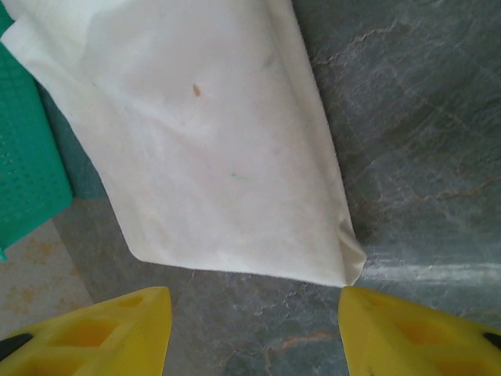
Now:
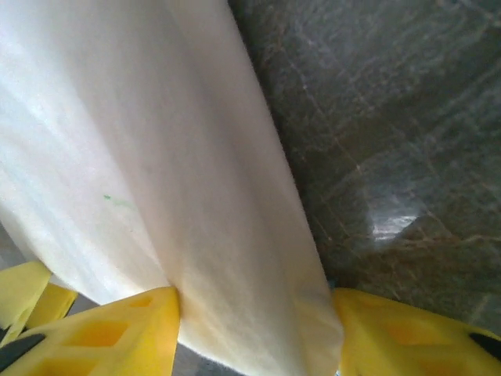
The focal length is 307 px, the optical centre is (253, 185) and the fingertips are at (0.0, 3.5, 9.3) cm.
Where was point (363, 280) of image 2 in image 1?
[374, 229]
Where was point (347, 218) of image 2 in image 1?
[366, 191]
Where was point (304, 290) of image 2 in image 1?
[343, 227]
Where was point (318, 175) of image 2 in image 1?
[352, 167]
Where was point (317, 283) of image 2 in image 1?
[349, 226]
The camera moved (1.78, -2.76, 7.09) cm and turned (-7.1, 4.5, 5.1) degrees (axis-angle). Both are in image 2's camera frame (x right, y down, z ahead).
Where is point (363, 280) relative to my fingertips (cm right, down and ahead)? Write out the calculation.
Match in image 1: (374, 229)
Lens distortion: small
Corrected for the turn = (374, 229) rotated by (7.1, -4.5, -5.1) degrees = (348, 181)
Shift in y = 181 - 280 = -99 px
Pixels from centre = 181 - 185 = -4 px
Depth = (focal length * move down - pixels from centre * move ahead) / shift = (307 * (-2.76) - (-4) * 7.09) / (-99) = (-847.32 - (-28.36)) / (-99) = -818.96 / (-99) = 8.3 cm
Right of the camera = (x - centre x) * depth / focal length = (363 - 253) * 8.3 / 307 = 3.0 cm
Down from the camera = (y - centre y) * depth / focal length = (280 - 185) * 8.3 / 307 = 2.6 cm
From the fingertips = (right, down, depth) - fingertips = (3.0, 2.6, 8.3) - (0.0, 3.5, 9.3) = (3.0, -0.9, -1.0) cm
Between the fingers? maybe
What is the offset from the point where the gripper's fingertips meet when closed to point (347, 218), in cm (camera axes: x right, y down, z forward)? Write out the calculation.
Match in image 1: (366, 191)
Lens distortion: small
Corrected for the turn = (366, 191) rotated by (7.1, -4.5, -5.1) degrees = (338, 144)
Shift in y = 144 - 218 = -74 px
Pixels from centre = 144 - 185 = -41 px
Depth = (focal length * move down - pixels from centre * move ahead) / shift = (307 * (-2.76) - (-41) * 7.09) / (-74) = (-847.32 - (-290.69)) / (-74) = -556.63 / (-74) = 7.5 cm
Right of the camera = (x - centre x) * depth / focal length = (347 - 253) * 7.5 / 307 = 2.3 cm
Down from the camera = (y - centre y) * depth / focal length = (218 - 185) * 7.5 / 307 = 0.8 cm
From the fingertips = (right, down, depth) - fingertips = (2.3, 0.8, 7.5) - (0.0, 3.5, 9.3) = (2.3, -2.7, -1.8) cm
Between the fingers? no
